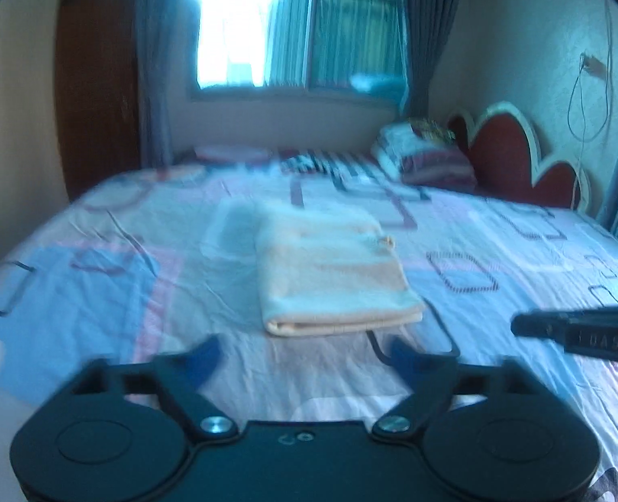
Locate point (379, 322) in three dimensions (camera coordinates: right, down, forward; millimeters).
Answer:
(80, 81, 329)

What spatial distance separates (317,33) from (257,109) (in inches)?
30.35

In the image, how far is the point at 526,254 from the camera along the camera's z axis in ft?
1.774

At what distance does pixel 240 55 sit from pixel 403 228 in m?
2.167

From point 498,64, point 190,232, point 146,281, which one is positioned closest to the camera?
point 146,281

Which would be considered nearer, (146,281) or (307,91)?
(146,281)

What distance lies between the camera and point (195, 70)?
1.839m

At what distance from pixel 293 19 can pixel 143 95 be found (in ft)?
4.085

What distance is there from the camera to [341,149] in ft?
7.323

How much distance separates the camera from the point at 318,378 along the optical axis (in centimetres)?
26.3

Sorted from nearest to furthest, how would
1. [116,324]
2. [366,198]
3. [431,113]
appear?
1. [116,324]
2. [366,198]
3. [431,113]

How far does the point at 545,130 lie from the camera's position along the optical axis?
3.981 ft

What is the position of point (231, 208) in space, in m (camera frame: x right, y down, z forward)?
(-0.150, -0.083, 0.571)

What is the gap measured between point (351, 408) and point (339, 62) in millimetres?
2507

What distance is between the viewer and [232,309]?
0.333 meters

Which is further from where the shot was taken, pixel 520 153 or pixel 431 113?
pixel 431 113

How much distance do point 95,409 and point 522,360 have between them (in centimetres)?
41.1

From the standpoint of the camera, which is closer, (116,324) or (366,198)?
(116,324)

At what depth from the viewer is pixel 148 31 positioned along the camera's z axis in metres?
1.427

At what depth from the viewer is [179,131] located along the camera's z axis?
1.988 meters

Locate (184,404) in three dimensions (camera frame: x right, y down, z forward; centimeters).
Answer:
(-3.2, 3.9, 6.4)

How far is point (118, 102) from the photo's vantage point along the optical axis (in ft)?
5.773

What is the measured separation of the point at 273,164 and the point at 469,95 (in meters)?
1.639
